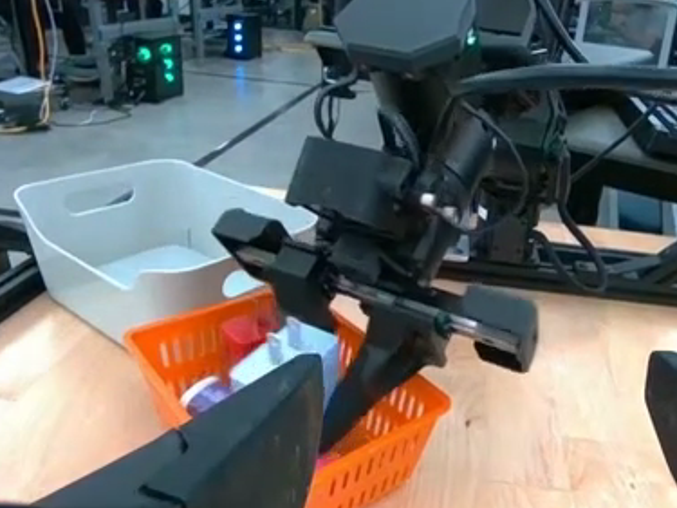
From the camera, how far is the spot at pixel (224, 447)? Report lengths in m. 0.072 m.
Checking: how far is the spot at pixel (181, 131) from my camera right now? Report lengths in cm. 405.8 cm.
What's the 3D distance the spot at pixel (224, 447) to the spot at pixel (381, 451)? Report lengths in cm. 22.0 cm.
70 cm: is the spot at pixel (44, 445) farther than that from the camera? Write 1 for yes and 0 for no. 0
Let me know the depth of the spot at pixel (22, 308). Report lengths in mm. 472 mm.
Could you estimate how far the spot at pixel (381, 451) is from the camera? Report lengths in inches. 10.9 in.
